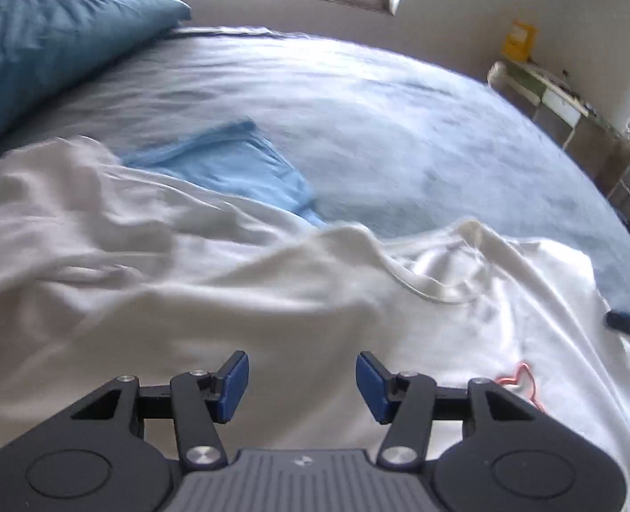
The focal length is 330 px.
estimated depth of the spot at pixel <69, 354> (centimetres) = 18.0
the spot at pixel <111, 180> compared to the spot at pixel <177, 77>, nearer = spot at pixel <111, 180>
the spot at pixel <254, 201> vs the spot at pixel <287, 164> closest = spot at pixel <254, 201>
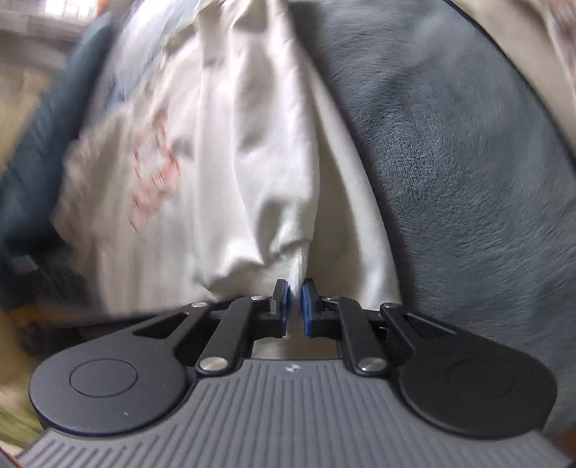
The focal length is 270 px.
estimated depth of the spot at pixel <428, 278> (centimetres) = 14.3
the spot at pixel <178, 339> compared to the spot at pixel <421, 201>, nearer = spot at pixel <178, 339>
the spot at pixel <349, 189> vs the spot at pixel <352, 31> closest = spot at pixel <349, 189>
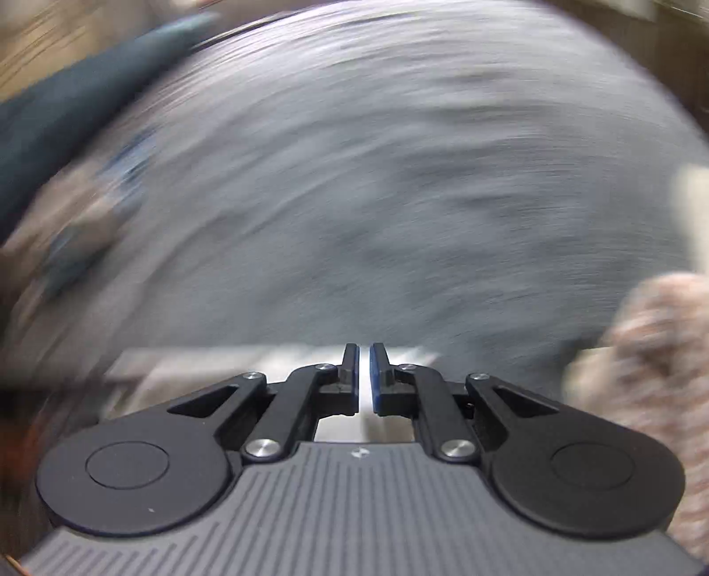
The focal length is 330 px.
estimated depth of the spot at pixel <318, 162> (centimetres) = 35.0
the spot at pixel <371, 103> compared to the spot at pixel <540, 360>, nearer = spot at pixel <540, 360>
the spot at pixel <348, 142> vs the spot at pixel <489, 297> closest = spot at pixel <489, 297>
